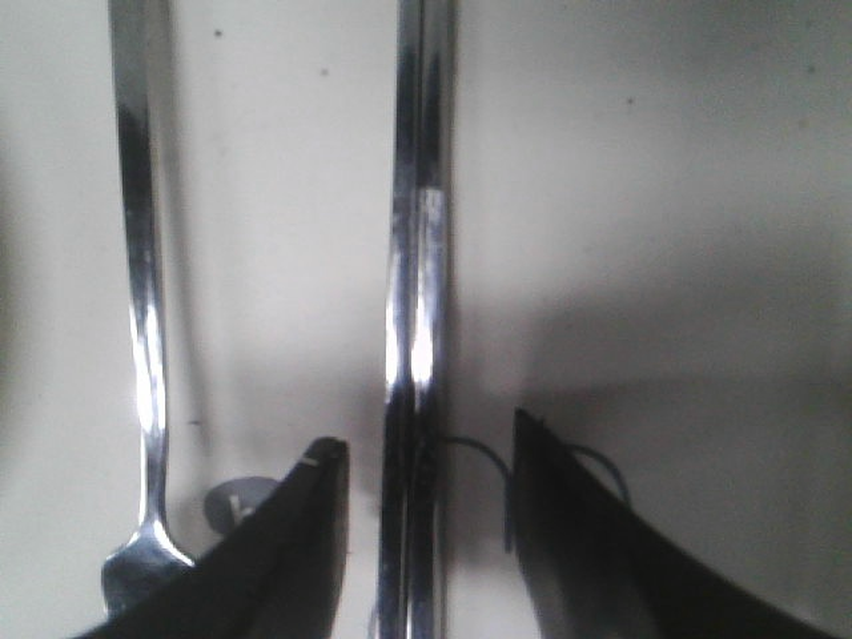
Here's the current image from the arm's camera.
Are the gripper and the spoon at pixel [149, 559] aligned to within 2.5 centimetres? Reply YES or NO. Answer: NO
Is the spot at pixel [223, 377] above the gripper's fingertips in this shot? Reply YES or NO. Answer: YES
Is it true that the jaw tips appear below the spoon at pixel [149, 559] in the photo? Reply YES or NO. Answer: NO
